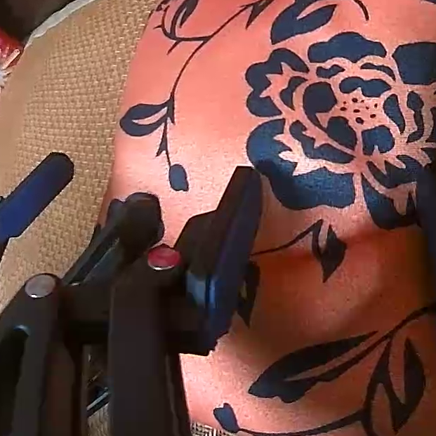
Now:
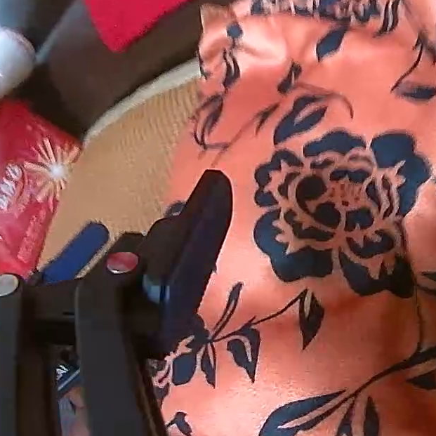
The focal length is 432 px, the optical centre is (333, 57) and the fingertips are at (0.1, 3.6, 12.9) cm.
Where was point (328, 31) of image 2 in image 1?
out of view
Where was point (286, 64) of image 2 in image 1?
out of view
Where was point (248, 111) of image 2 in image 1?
[232, 4]
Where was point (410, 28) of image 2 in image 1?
out of view
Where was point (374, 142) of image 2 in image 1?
[396, 50]
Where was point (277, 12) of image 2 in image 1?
out of view
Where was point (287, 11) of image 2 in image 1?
out of view
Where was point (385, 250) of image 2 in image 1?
[411, 179]
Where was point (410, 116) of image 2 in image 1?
out of view
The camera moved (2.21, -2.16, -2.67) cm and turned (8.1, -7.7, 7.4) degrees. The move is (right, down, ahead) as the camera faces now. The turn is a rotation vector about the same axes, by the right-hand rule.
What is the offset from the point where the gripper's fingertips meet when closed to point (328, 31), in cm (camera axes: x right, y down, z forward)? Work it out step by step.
In image 1: out of view, so can't triangulate
Depth ≈ 21.8 cm
Right of the camera = (x - centre x) * depth / focal length = (328 - 333) * 21.8 / 432 = -0.3 cm
Down from the camera = (y - centre y) * depth / focal length = (31 - 57) * 21.8 / 432 = -1.3 cm
From the fingertips = (right, down, depth) - fingertips = (-0.3, -1.3, 21.8) - (0.1, 3.6, 12.9) = (-0.4, -4.9, 8.9) cm
If I closed now, would that point be between the fingertips? no
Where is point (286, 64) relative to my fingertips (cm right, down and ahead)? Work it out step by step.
In image 1: out of view, so can't triangulate
Depth ≈ 24.5 cm
Right of the camera = (x - centre x) * depth / focal length = (286 - 333) * 24.5 / 432 = -2.7 cm
Down from the camera = (y - centre y) * depth / focal length = (64 - 57) * 24.5 / 432 = 0.4 cm
From the fingertips = (right, down, depth) - fingertips = (-2.7, 0.4, 24.5) - (0.1, 3.6, 12.9) = (-2.8, -3.2, 11.6) cm
If I closed now, would that point be between the fingertips? no
